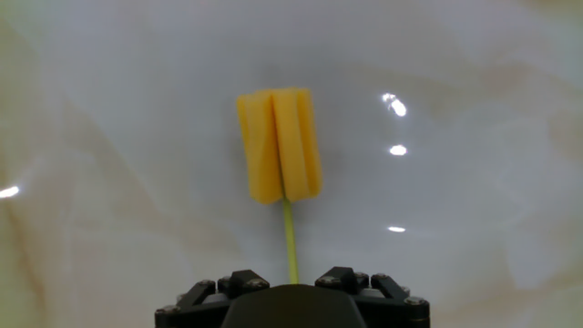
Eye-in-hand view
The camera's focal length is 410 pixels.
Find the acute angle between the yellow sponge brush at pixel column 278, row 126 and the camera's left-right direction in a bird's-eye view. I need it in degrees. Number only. 82
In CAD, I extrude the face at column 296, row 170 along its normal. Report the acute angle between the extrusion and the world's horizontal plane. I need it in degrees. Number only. 73
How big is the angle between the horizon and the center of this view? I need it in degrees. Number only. 86
